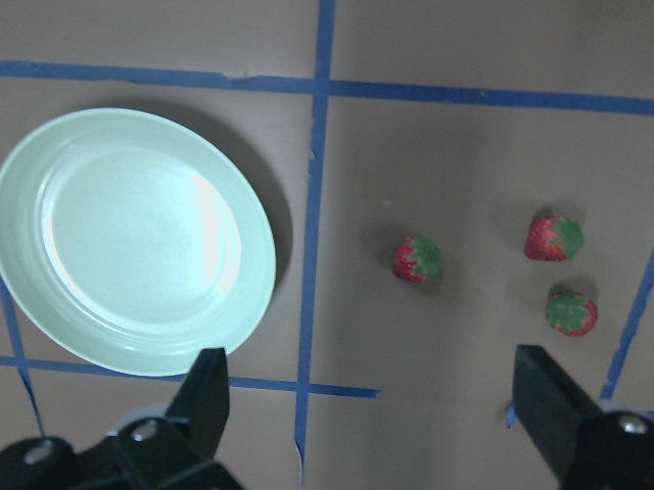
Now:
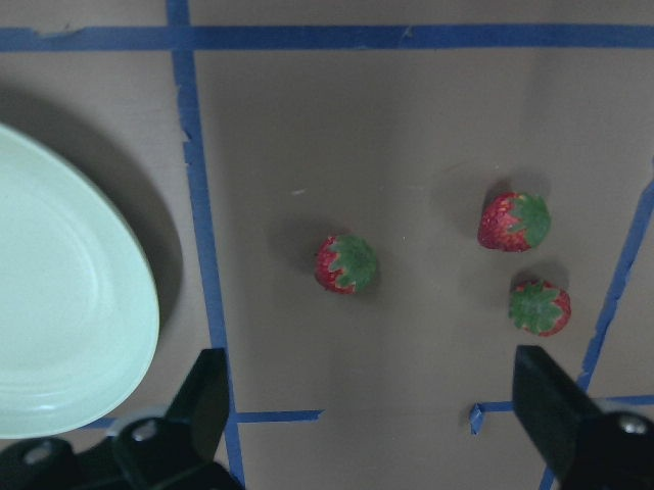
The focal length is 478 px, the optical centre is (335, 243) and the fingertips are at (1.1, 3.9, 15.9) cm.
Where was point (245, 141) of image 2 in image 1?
[355, 162]
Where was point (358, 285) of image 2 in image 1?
[428, 275]
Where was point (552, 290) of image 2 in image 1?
[582, 297]
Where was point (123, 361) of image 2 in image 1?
[234, 323]
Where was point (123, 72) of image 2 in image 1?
[277, 107]
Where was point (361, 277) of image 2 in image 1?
[431, 268]
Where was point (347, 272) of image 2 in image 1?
[421, 263]
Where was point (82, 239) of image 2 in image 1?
[224, 223]
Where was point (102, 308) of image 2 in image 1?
[226, 279]
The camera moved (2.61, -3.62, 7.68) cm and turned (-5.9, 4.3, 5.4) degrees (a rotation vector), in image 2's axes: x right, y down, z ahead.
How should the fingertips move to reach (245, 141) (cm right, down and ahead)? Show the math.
Same point in image 1: (355, 162)
Lens distortion: small
Without the rotation = (355, 162) rotated by (5.9, -4.3, -5.4) degrees = (309, 110)
Parallax in x = 309 - 245 = 64 px
Pixels from centre = 309 - 335 = -26 px
Depth = (focal length · move right - pixels from centre · move ahead) / parallax = (478 · 2.61 - (-26) · 7.68) / 64 = (1247.58 - (-199.68)) / 64 = 1447.26 / 64 = 22.6 cm
Right of the camera = (x - centre x) · depth / focal length = (245 - 335) · 22.6 / 478 = -4.3 cm
Down from the camera = (y - centre y) · depth / focal length = (141 - 243) · 22.6 / 478 = -4.8 cm
From the fingertips = (right, down, depth) - fingertips = (-4.3, -4.8, 22.6) - (1.1, 3.9, 15.9) = (-5.4, -8.7, 6.7) cm
Between the fingers? no
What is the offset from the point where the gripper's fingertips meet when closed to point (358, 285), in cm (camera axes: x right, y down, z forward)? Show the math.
Same point in image 1: (428, 275)
Lens distortion: small
Without the rotation = (428, 275) rotated by (5.9, -4.3, -5.4) degrees = (391, 219)
Parallax in y = 219 - 285 = -66 px
Pixels from centre = 219 - 243 = -24 px
Depth = (focal length · move down - pixels from centre · move ahead) / parallax = (478 · (-3.62) - (-24) · 7.68) / (-66) = (-1730.36 - (-184.32)) / (-66) = -1546.04 / (-66) = 23.4 cm
Right of the camera = (x - centre x) · depth / focal length = (358 - 335) · 23.4 / 478 = 1.1 cm
Down from the camera = (y - centre y) · depth / focal length = (285 - 243) · 23.4 / 478 = 2.1 cm
From the fingertips = (right, down, depth) - fingertips = (1.1, 2.1, 23.4) - (1.1, 3.9, 15.9) = (0.0, -1.8, 7.5) cm
Between the fingers? no
